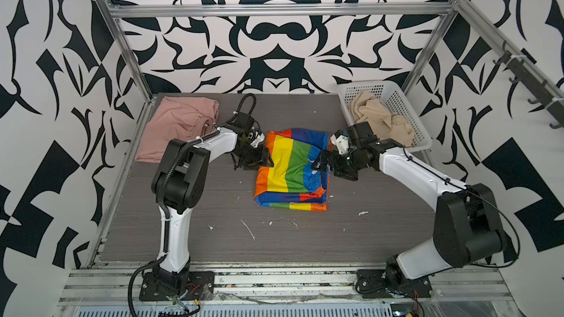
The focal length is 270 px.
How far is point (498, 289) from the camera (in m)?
0.756
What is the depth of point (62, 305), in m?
0.731
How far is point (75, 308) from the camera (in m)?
0.720
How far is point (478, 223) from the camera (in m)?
0.478
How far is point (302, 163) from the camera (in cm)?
96.2
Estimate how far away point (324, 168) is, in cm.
80.3
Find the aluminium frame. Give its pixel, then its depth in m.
(327, 286), 0.765 m
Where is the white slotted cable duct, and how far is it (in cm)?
(329, 313), 71.8 cm
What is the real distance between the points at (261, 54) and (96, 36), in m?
0.597
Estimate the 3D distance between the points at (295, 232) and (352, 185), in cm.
26.4
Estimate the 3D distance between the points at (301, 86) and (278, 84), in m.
0.106
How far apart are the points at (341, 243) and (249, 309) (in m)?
0.324
